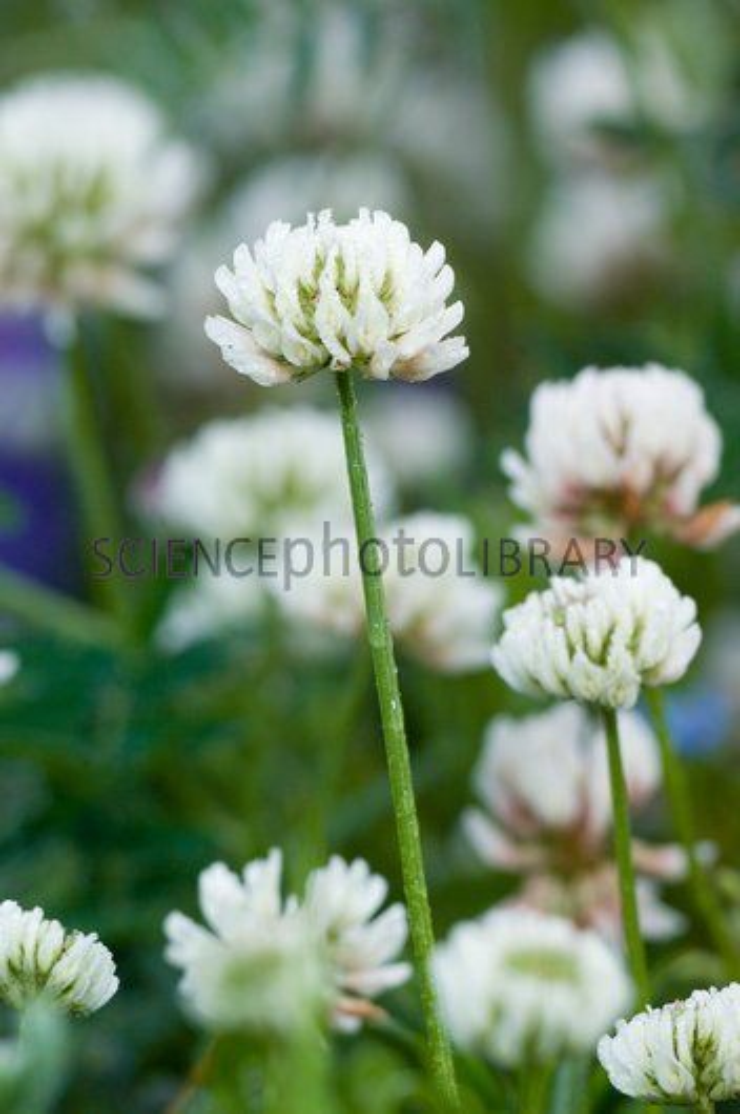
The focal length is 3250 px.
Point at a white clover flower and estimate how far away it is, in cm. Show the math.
Location: (339, 303)
Endpoints: (207, 320), (461, 303)
Size in pixels = sqrt((461 - 207)**2 + (320 - 303)**2) = 255 px
Real size ~ 2.0 cm
Distance from the camera = focal length * real size / size in pixels = 3250 * 2.0 / 255 = 25.5 cm
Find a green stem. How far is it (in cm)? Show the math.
Location: (394, 745)
Endpoints: (343, 373), (450, 1104)
Size in pixels = sqrt((450 - 343)**2 + (1104 - 373)**2) = 739 px
Real size ~ 5.8 cm
Distance from the camera = focal length * real size / size in pixels = 3250 * 5.8 / 739 = 25.5 cm
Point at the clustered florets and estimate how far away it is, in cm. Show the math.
Location: (600, 635)
Endpoints: (492, 658), (694, 616)
Size in pixels = sqrt((694 - 492)**2 + (658 - 616)**2) = 206 px
Real size ~ 1.7 cm
Distance from the camera = focal length * real size / size in pixels = 3250 * 1.7 / 206 = 26.8 cm
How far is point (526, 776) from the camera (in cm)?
34.7
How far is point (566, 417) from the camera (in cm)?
31.2
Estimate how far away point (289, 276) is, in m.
0.260
